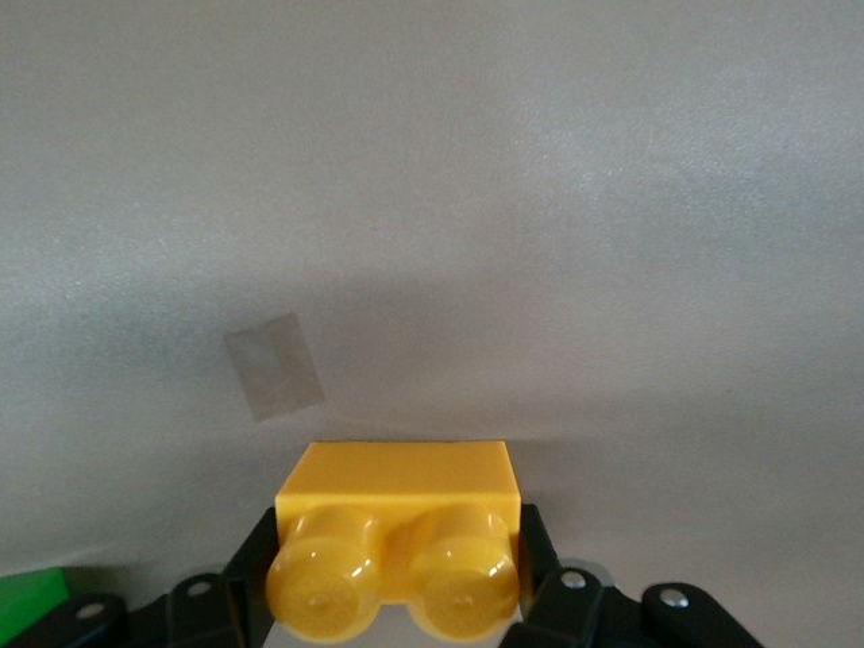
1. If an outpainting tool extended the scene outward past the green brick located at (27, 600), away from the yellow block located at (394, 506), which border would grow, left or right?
left
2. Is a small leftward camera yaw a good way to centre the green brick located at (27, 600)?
yes
